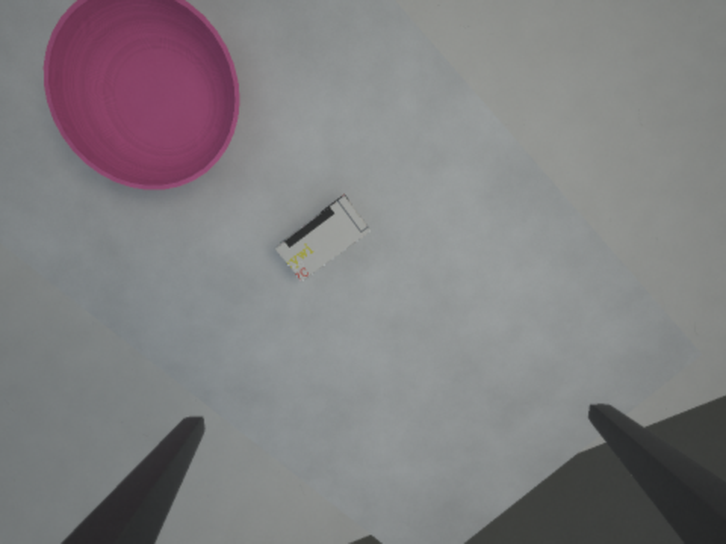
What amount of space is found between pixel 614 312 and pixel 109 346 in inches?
16.38

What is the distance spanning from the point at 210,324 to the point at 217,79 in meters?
0.183

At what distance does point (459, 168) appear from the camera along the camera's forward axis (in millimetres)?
318

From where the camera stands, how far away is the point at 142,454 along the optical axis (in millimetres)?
369

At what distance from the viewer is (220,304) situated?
1.101 ft

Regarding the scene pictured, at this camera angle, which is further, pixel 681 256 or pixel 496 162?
pixel 681 256

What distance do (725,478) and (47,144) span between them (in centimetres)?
81.0

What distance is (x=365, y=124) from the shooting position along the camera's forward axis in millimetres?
307

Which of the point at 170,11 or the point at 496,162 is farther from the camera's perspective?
the point at 496,162

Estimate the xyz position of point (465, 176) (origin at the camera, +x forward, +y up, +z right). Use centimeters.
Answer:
(32.0, 7.2, 7.6)

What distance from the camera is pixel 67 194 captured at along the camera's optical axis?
0.308m

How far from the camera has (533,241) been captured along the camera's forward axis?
1.101 ft

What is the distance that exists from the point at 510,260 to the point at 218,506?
34.0 centimetres

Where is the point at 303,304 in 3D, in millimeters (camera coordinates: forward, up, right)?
(339, -26, -48)

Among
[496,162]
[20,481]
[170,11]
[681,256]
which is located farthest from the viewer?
[20,481]

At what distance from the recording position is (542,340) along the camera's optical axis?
0.358m

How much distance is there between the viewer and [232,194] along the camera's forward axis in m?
0.315

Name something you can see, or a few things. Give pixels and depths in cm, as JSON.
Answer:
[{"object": "box", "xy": [322, 238], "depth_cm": 30.5}, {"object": "bowl", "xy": [141, 89], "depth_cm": 29.0}]
